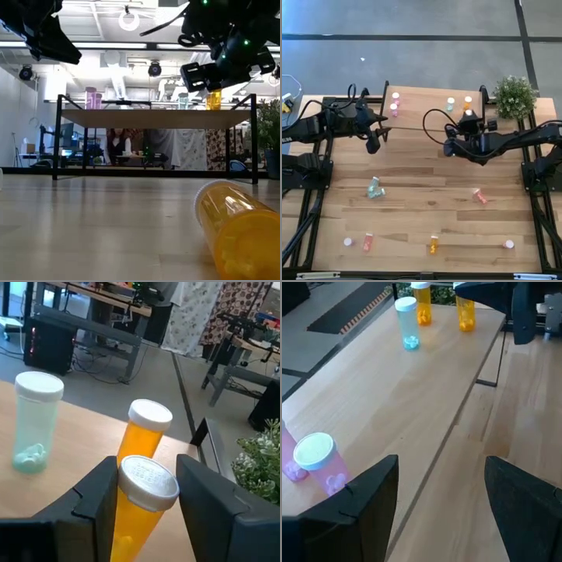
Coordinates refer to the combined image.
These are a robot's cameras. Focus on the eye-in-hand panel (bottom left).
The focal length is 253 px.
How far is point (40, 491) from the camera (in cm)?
15.5
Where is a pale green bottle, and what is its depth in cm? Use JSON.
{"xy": [35, 422], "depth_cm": 14.5}
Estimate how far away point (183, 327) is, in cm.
460.3
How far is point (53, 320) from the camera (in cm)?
250.5
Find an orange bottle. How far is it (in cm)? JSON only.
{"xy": [140, 433], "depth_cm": 15.2}
